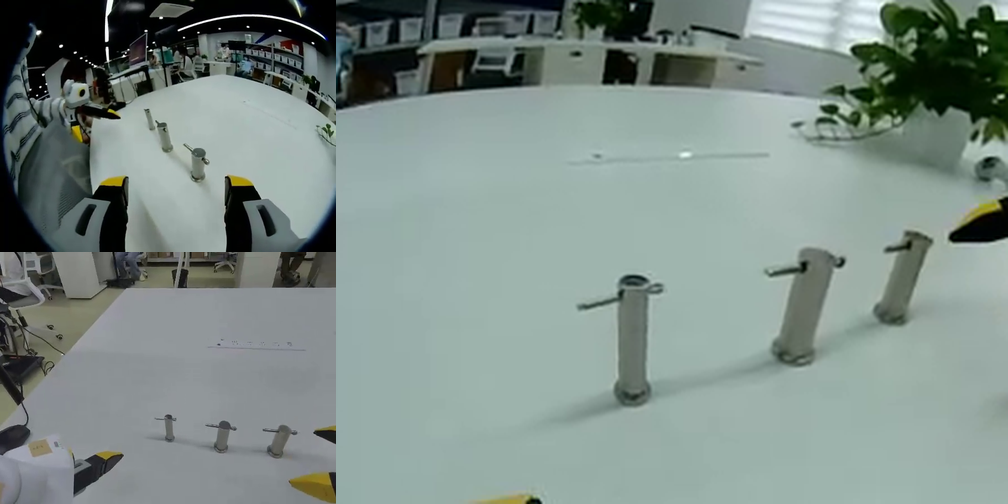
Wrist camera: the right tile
| shallower of the potted plant at pixel (950, 77) and point (411, 361) | point (411, 361) |
| distant one of point (892, 467), point (950, 148) | point (950, 148) |
| camera-to-point (740, 457) distance (centimetres) | 19.5 |
